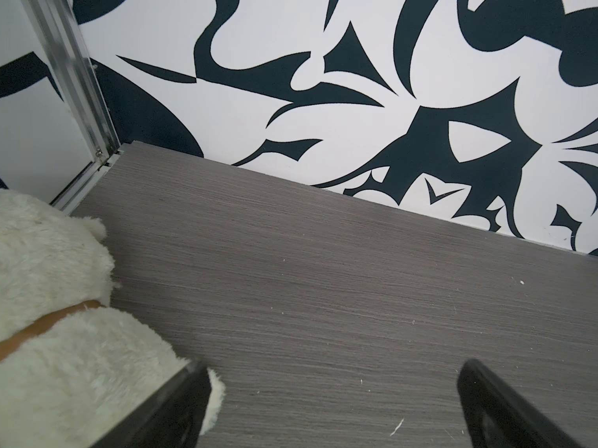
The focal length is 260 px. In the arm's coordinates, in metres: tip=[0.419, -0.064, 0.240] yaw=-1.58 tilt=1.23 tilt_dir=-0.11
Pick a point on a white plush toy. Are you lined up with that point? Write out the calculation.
White plush toy: pixel (27, 259)
Spot straight below the gripper: (265, 447)
Error right in the picture ≈ -0.210 m
Error up in the picture ≈ 0.096 m
Picture right, in the arm's axes = (cos(yaw), sin(yaw)) = (cos(-1.58), sin(-1.58)) = (-0.009, -1.000)
Picture up, in the arm's axes = (-sin(yaw), cos(yaw)) = (1.000, -0.009)
Move = error right × picture right + error up × picture up = -0.210 × (-0.009, -1.000) + 0.096 × (1.000, -0.009) = (0.098, 0.209) m
New position = tip + move = (0.419, -0.064) + (0.098, 0.209) = (0.517, 0.145) m
Distance to move = √(0.098² + 0.209²) = 0.231 m
Lined up (within 0.02 m)? 0.231 ≥ 0.02, so no
